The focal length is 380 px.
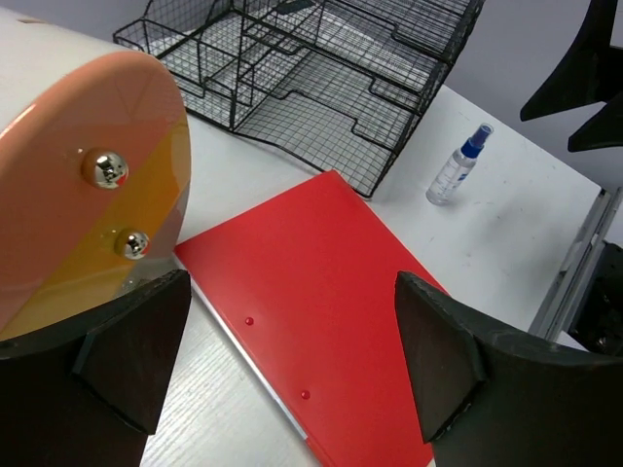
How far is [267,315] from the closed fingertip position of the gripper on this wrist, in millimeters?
251

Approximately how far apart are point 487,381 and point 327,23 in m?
0.840

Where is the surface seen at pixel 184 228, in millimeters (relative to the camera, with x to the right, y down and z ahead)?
(-138, -10, 439)

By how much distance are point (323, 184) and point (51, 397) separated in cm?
45.3

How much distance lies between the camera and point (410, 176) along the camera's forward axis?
0.568 meters

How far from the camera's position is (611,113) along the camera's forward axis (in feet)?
0.961

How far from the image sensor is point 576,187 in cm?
63.6

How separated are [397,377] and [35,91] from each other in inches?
14.55

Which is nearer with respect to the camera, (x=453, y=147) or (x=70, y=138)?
(x=70, y=138)

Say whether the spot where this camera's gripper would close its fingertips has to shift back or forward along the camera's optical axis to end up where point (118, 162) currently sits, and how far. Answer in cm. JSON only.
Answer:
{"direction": "forward", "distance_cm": 6.0}

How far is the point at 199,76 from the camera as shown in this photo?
1.908 feet

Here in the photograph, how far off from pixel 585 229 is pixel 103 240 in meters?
0.660

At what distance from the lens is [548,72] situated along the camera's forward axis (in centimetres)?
65.6

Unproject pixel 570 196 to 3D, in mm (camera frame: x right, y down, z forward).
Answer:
(438, -68, 621)

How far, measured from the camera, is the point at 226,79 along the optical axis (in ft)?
1.982

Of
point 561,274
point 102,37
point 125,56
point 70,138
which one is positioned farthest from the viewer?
point 102,37

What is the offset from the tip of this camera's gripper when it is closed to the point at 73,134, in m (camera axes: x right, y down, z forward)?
(-0.105, -0.066, 0.032)

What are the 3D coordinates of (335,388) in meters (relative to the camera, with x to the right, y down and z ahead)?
(0.030, 0.145, 0.366)

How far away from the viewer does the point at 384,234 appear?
483 millimetres

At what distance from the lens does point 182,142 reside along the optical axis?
31.3 centimetres

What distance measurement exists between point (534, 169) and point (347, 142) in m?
0.333

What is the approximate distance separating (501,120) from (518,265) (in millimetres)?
363

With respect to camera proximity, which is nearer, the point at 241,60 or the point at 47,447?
the point at 47,447

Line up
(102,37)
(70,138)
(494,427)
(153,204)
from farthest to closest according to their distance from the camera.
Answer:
(102,37) → (153,204) → (70,138) → (494,427)

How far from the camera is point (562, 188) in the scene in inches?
24.72

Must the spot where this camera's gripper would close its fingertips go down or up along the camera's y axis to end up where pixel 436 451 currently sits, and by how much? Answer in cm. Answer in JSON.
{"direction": "down", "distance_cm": 4.1}

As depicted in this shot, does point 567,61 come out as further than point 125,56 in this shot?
Yes
